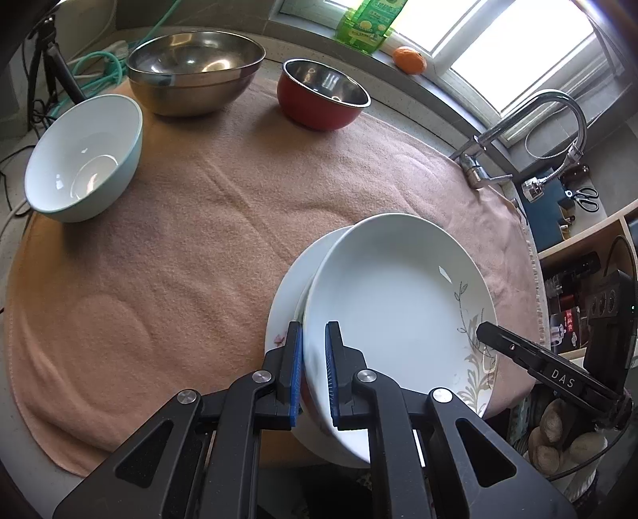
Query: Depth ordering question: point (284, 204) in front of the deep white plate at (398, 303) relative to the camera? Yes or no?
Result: No.
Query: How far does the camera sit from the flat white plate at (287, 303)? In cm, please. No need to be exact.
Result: 15
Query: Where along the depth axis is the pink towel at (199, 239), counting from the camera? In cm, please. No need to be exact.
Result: 17
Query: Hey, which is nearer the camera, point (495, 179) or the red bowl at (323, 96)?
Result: red bowl at (323, 96)
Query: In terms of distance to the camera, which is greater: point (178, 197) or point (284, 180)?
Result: point (284, 180)
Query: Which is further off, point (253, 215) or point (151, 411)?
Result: point (253, 215)
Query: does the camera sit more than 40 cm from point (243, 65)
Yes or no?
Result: No.
